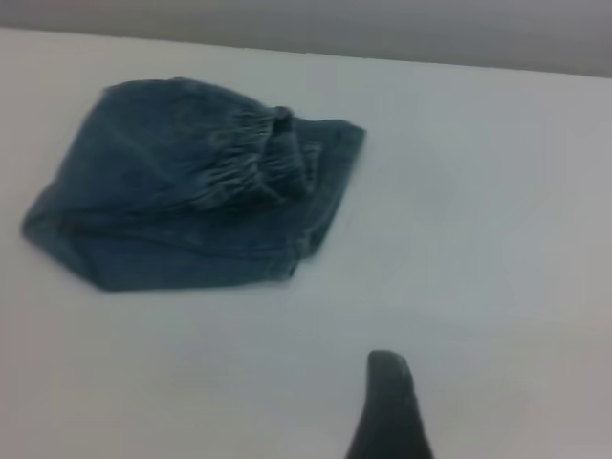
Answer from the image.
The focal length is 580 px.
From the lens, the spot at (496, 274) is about 53.6 centimetres away.
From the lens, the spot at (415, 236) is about 56.5 centimetres away.
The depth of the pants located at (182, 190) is 57.4 centimetres.
